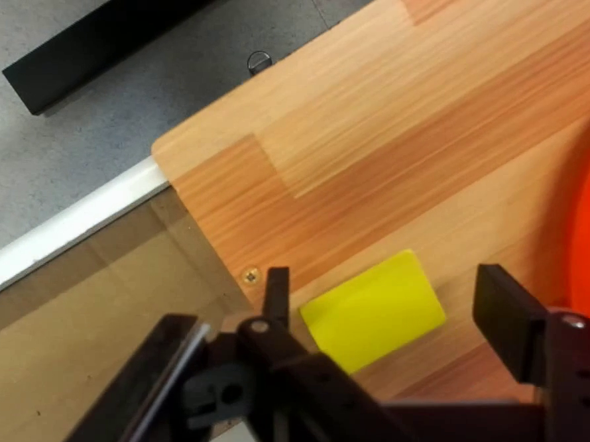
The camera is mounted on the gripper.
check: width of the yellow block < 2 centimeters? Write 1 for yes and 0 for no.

0

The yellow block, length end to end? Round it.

5 centimeters

